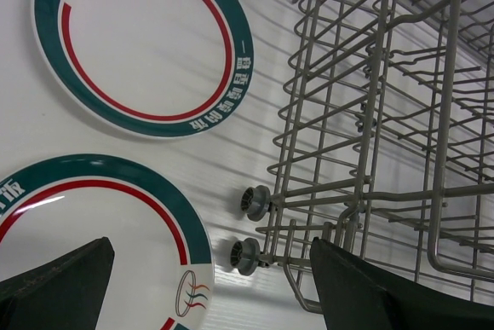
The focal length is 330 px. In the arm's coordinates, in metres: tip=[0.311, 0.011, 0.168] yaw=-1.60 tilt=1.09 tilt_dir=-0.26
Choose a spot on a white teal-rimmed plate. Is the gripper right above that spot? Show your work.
White teal-rimmed plate: at (159, 68)
Spot straight below the gripper: (143, 255)
Gap right in the picture ≈ 0.008 m
Gap up in the picture ≈ 0.175 m
Picture right, in the arm's axes = (cos(yaw), sin(yaw)) = (cos(-1.60), sin(-1.60)) = (-0.029, -1.000)
Picture up, in the arm's axes = (-sin(yaw), cos(yaw)) = (1.000, -0.029)
Move = gap right · picture right + gap up · picture up = 0.008 · (-0.029, -1.000) + 0.175 · (1.000, -0.029) = (0.175, -0.013) m
Target = tip + move = (0.311, 0.011) + (0.175, -0.013) = (0.486, -0.002) m
Length of the move = √(0.175² + (-0.013)²) = 0.175 m
Lined up (within 0.02 m)? 0.175 ≥ 0.02, so no
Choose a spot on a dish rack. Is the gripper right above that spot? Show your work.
Dish rack: at (383, 174)
Spot straight below the gripper: (143, 255)
Gap right in the picture ≈ 0.300 m
Gap up in the picture ≈ 0.102 m
Picture right, in the arm's axes = (cos(yaw), sin(yaw)) = (cos(-1.60), sin(-1.60)) = (-0.029, -1.000)
Picture up, in the arm's axes = (-sin(yaw), cos(yaw)) = (1.000, -0.029)
Move = gap right · picture right + gap up · picture up = 0.300 · (-0.029, -1.000) + 0.102 · (1.000, -0.029) = (0.093, -0.303) m
Target = tip + move = (0.311, 0.011) + (0.093, -0.303) = (0.404, -0.292) m
Length of the move = √(0.093² + (-0.303)²) = 0.317 m
Lined up (within 0.02 m)? 0.317 ≥ 0.02, so no
